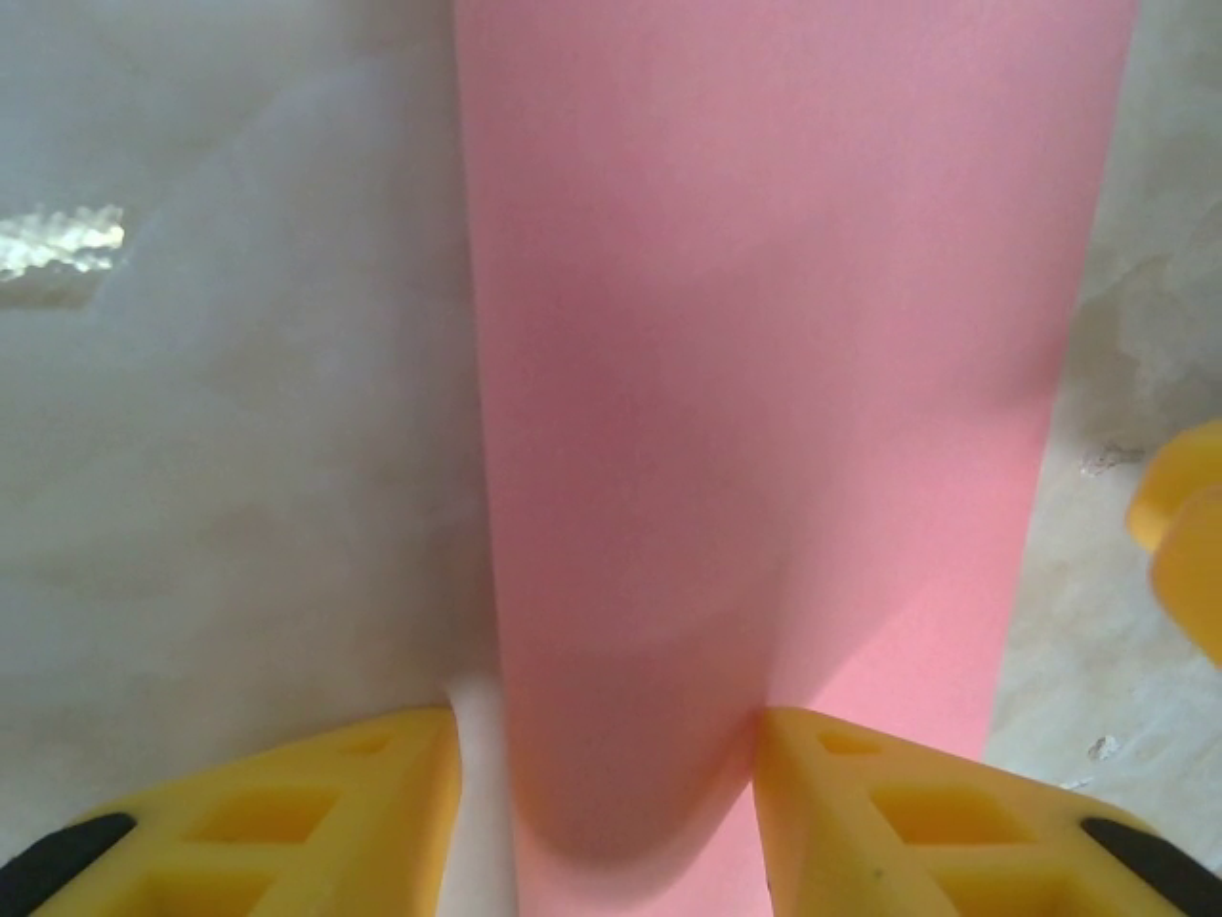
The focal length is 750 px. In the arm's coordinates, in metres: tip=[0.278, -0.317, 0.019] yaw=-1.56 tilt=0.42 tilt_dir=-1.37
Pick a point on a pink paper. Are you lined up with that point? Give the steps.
Pink paper: at (778, 230)
Spot straight below the gripper: (599, 730)
Gap right in the picture ≈ 0.021 m
Gap up in the picture ≈ 0.061 m
Picture right, in the arm's axes = (cos(yaw), sin(yaw)) = (cos(-1.56), sin(-1.56)) = (0.011, -1.000)
Picture up, in the arm's axes = (-sin(yaw), cos(yaw)) = (1.000, 0.011)
Move = gap right · picture right + gap up · picture up = 0.021 · (0.011, -1.000) + 0.061 · (1.000, 0.011) = (0.061, -0.020) m
New position = tip + move = (0.278, -0.317) + (0.061, -0.020) = (0.339, -0.337) m
Length of the move = √(0.061² + (-0.020)²) = 0.064 m
Lined up (within 0.02 m)? 0.064 ≥ 0.02, so no
